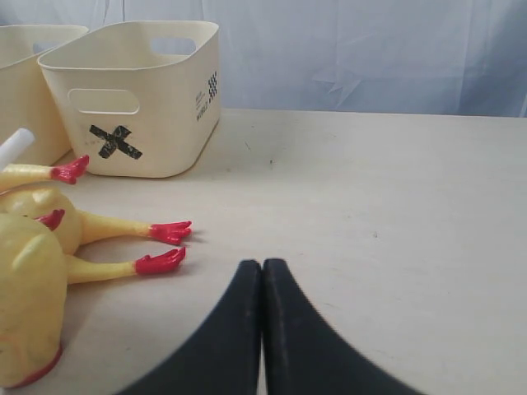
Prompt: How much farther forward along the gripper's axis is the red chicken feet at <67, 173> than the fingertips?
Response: approximately 212 millimeters

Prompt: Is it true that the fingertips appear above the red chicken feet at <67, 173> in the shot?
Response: no

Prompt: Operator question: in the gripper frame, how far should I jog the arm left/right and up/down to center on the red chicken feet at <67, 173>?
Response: left by 154 millimeters, down by 37 millimeters

